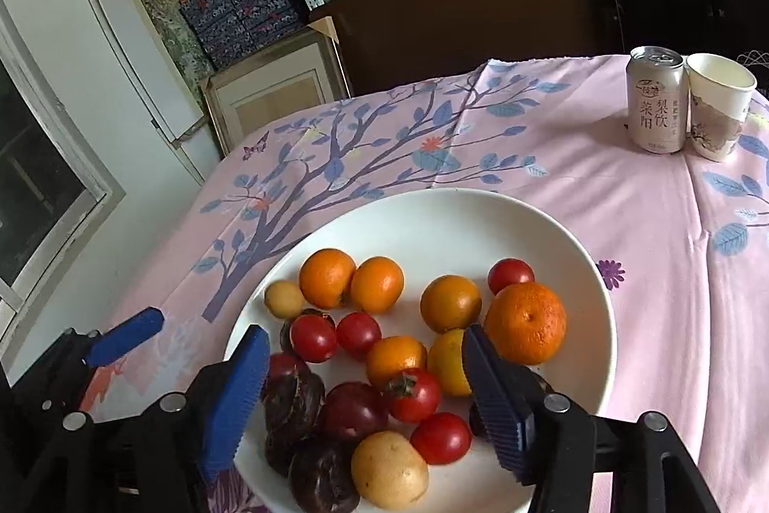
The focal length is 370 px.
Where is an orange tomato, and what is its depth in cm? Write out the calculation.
Pixel: (379, 279)
Opposite edges: (358, 306), (395, 263)
Apparent size = √((395 − 358)² + (306 − 263)²) = 57 px
True size ≈ 3.9 cm
Distance from the camera = focal length × true size / apparent size = 370 × 3.9 / 57 = 25.3 cm
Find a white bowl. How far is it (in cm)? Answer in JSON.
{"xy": [458, 231], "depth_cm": 27.3}
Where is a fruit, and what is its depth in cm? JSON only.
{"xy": [524, 324], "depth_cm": 17.0}
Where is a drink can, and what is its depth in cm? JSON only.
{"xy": [659, 95], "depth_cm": 21.8}
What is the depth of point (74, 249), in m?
0.977
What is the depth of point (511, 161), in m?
0.328
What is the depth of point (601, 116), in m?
0.319
